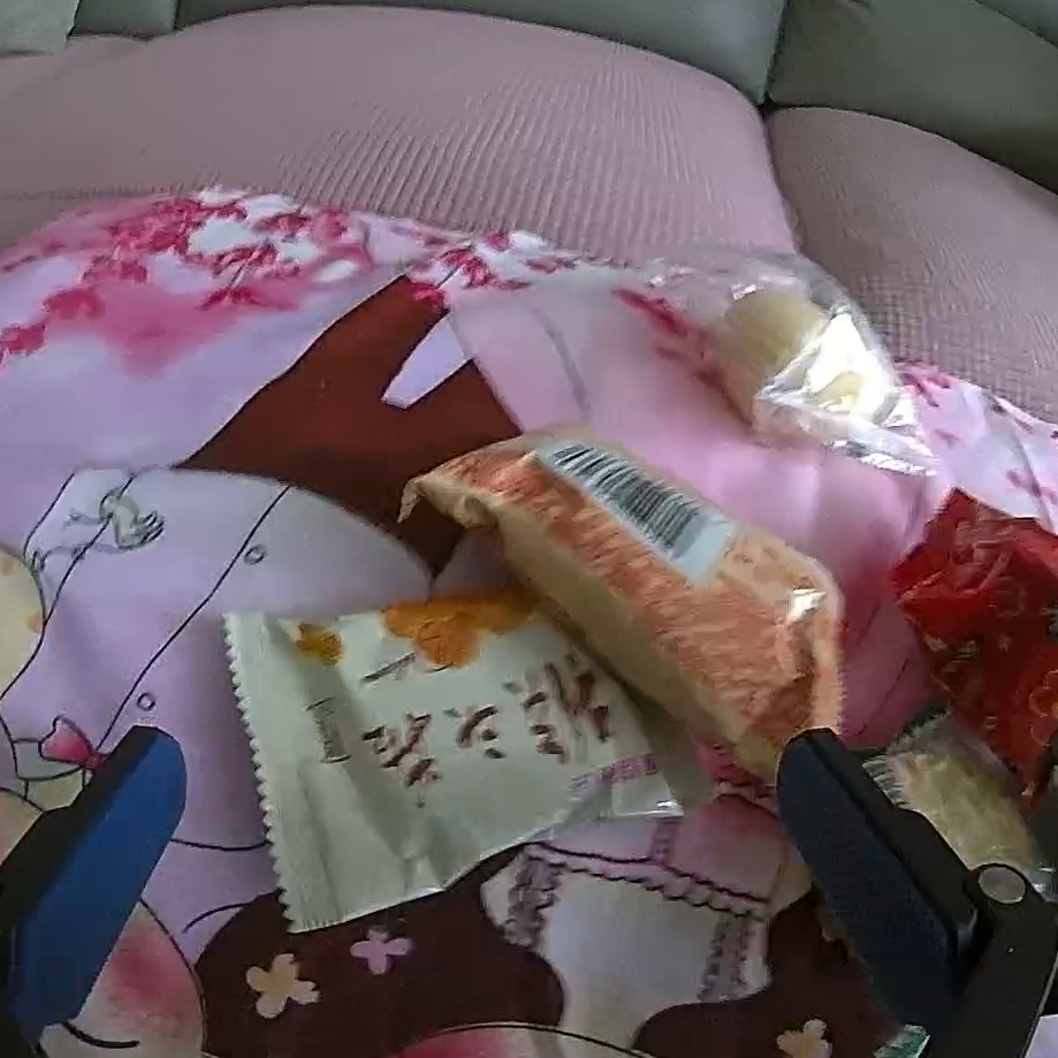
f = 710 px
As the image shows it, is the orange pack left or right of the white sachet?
Right

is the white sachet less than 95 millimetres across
Yes

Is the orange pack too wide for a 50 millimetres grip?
No

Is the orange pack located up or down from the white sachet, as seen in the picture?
Up

